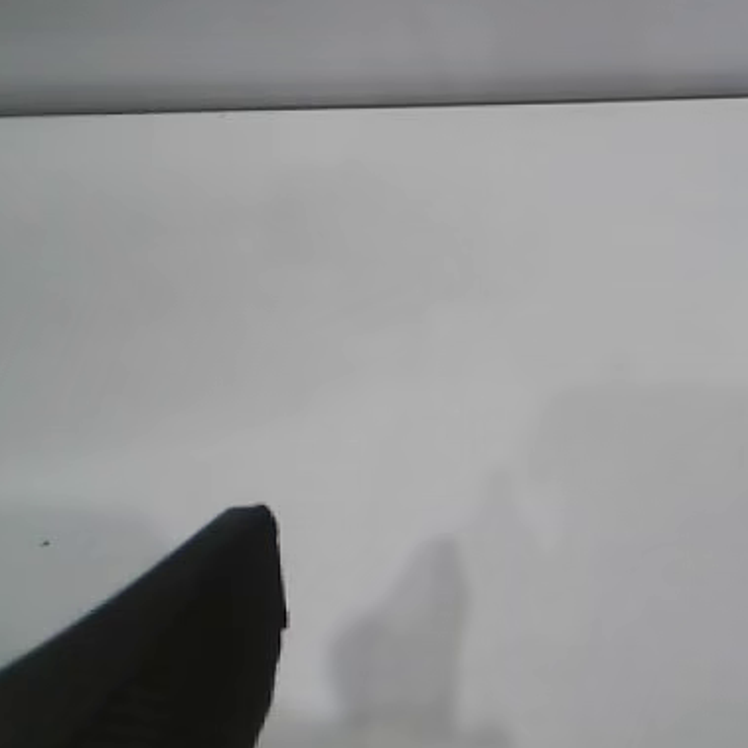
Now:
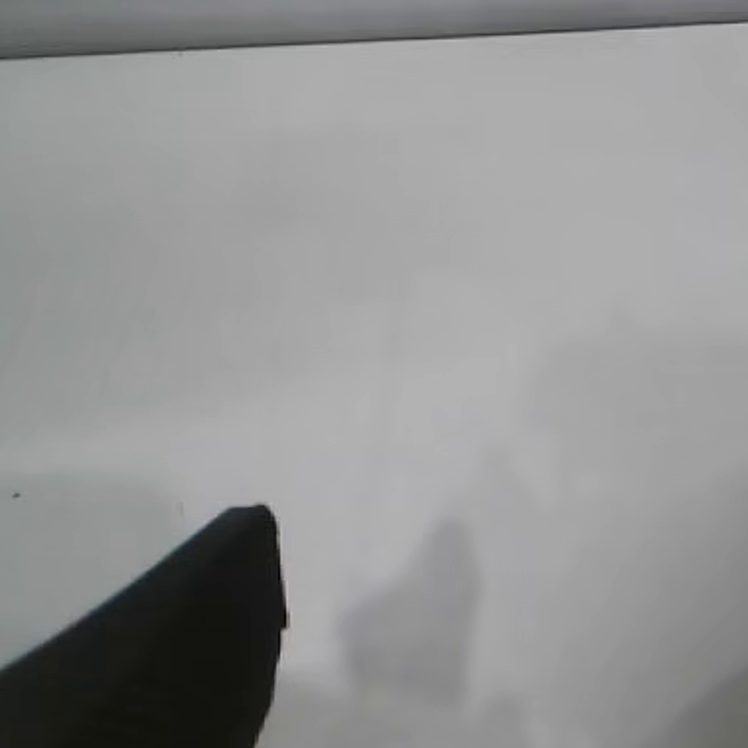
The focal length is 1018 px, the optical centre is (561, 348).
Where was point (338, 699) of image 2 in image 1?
[327, 726]
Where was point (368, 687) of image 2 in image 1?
[357, 715]
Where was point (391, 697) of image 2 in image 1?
[380, 725]
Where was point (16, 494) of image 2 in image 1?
[13, 516]
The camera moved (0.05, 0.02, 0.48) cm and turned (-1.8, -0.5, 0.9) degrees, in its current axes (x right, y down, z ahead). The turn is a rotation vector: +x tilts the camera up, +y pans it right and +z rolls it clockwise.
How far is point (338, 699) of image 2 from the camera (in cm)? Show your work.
In image 1: (327, 726)
Lens distortion: small
Corrected for the turn = (327, 726) rotated by (1.8, 0.5, -0.9) degrees = (345, 693)
Disparity in x = 345 - 338 = 7 px, too small to triangulate
Depth: about 25.5 cm
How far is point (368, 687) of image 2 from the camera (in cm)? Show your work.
In image 1: (357, 715)
Lens distortion: small
Corrected for the turn = (357, 715) rotated by (1.8, 0.5, -0.9) degrees = (374, 682)
Disparity in x = 374 - 368 = 6 px, too small to triangulate
Depth: about 25.8 cm
